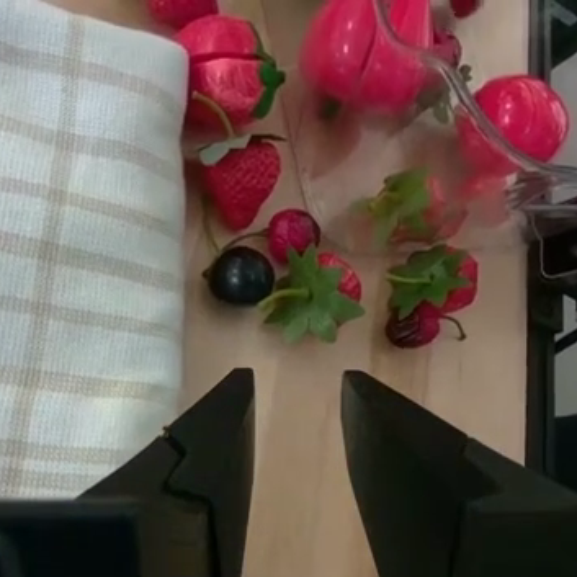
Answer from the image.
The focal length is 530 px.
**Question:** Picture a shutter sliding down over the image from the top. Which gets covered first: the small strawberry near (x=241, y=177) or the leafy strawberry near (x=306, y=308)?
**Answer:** the small strawberry

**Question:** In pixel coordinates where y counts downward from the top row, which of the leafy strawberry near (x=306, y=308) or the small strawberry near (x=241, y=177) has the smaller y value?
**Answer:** the small strawberry

